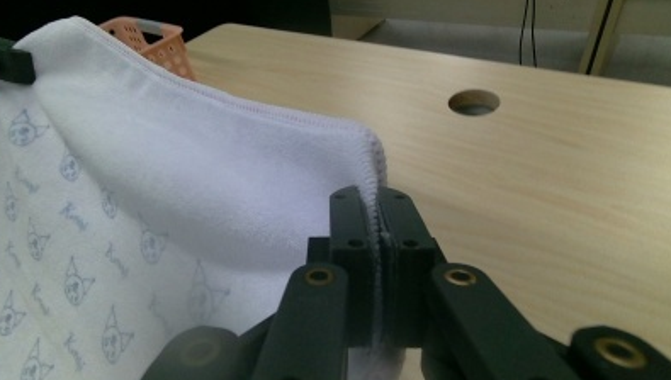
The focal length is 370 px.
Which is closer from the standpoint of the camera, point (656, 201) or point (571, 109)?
point (656, 201)

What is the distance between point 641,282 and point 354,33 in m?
1.929

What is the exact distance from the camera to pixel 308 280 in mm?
69

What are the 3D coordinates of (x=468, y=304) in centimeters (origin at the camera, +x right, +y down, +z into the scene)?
(2.3, 2.0, 6.3)

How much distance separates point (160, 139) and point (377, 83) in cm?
29.9

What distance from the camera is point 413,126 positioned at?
0.363 meters

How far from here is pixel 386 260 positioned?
0.085 m

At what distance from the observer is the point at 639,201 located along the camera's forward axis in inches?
9.94

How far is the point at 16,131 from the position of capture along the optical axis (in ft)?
0.832

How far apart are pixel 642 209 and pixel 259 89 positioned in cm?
41.7

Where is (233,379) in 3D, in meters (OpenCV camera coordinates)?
(-0.014, 0.027, 0.052)

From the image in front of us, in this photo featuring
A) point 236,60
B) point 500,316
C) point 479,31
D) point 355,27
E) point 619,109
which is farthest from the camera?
point 355,27

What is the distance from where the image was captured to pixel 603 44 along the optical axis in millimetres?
1204

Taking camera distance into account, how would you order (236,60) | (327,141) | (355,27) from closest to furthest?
(327,141), (236,60), (355,27)

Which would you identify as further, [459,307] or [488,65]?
[488,65]

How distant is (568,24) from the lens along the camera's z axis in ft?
4.027

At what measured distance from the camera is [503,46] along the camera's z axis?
56.90 inches

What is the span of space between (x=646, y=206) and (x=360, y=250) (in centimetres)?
26.7

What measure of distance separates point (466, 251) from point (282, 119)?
0.532ft

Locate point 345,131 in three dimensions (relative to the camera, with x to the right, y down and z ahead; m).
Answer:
(0.004, -0.022, 0.139)

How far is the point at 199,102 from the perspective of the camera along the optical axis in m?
0.183

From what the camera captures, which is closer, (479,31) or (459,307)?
(459,307)
